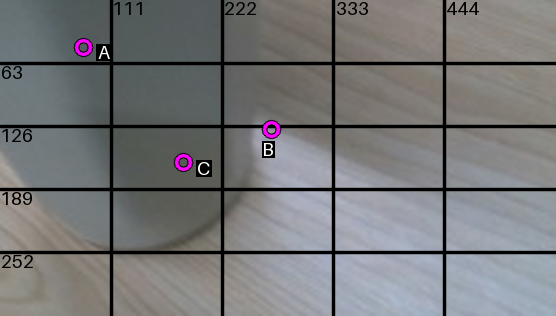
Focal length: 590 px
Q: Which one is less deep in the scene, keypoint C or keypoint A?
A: Keypoint A, I think.
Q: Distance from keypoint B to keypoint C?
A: Close to 61 millimeters.
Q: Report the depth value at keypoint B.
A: Keypoint B sits about 199 millimeters away.
